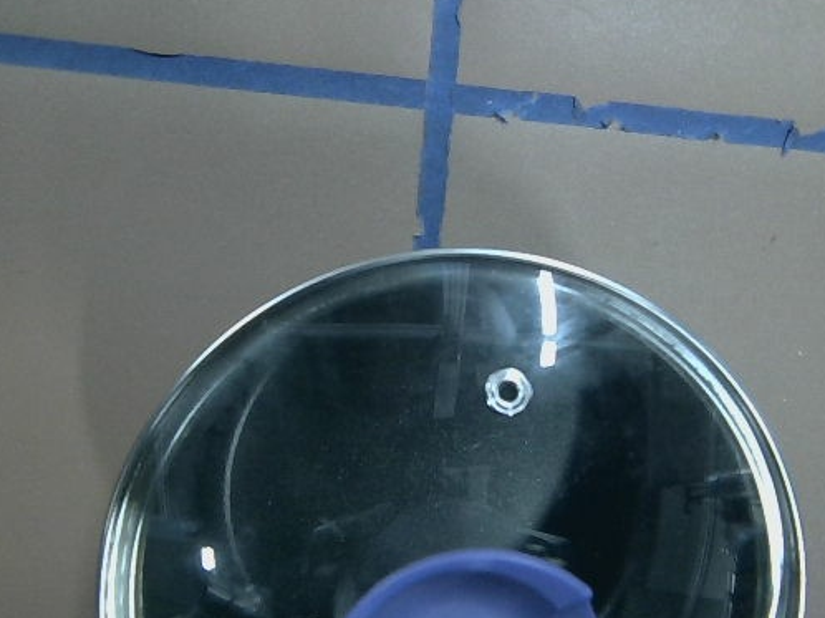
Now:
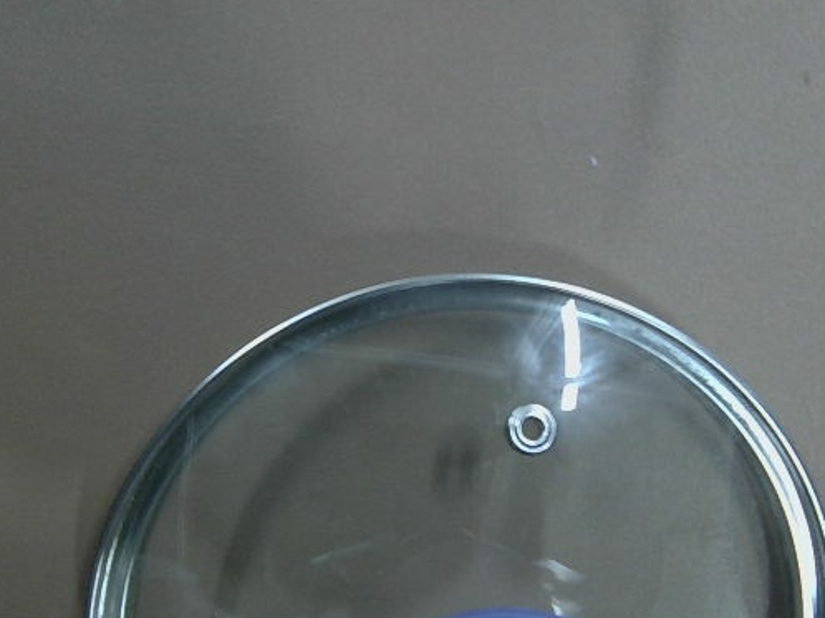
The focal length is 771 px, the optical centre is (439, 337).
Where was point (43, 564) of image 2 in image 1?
out of view
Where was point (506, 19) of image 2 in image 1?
out of view
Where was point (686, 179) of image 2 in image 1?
out of view
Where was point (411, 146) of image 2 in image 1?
out of view
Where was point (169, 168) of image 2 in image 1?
out of view
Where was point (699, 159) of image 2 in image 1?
out of view
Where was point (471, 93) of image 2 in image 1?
out of view
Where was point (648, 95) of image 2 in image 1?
out of view
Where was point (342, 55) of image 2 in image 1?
out of view
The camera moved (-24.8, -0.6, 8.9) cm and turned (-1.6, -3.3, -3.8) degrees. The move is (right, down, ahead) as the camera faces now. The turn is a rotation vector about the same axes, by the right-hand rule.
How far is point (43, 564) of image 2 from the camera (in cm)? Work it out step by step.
Match in image 1: out of view, so can't triangulate
Estimated depth ≈ 19.0 cm
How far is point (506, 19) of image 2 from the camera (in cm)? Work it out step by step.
Match in image 1: out of view, so can't triangulate
Estimated depth ≈ 17.4 cm
